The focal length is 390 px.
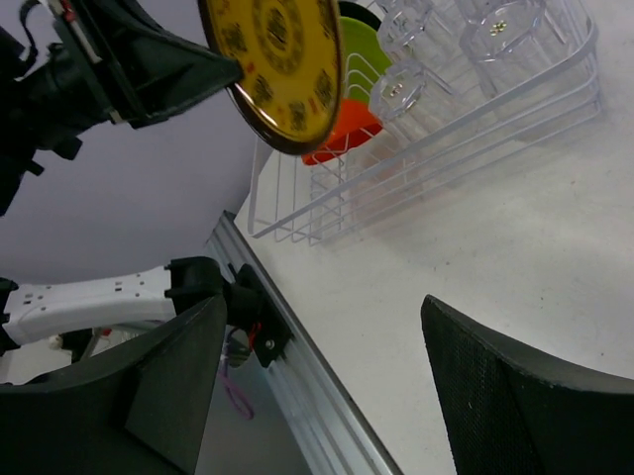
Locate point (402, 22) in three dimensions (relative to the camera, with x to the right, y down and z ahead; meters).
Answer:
(0.081, -0.230, 0.400)

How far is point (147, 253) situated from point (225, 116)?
1.078 ft

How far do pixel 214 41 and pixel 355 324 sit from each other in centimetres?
33.2

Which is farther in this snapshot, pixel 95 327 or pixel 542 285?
pixel 95 327

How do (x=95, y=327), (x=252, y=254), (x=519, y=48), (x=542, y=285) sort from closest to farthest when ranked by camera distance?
(x=519, y=48), (x=542, y=285), (x=95, y=327), (x=252, y=254)

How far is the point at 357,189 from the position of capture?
54.1 centimetres

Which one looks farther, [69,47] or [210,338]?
[69,47]

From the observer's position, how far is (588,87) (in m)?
0.345

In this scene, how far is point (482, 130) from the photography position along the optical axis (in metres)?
0.412

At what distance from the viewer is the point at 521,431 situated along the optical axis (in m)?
0.072

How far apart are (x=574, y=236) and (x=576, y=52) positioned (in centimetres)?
14.5

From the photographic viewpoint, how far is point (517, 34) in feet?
0.954

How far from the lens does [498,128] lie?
394 mm

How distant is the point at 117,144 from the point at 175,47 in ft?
1.579

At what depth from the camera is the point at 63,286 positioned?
49.4 cm

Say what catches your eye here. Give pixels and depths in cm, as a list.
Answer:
- dish rack (446, 148): 44.6 cm
- green plate (365, 49): 49.0 cm

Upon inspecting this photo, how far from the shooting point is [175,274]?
52.7 centimetres

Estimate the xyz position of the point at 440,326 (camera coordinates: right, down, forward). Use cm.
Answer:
(3.6, 2.6, 12.2)
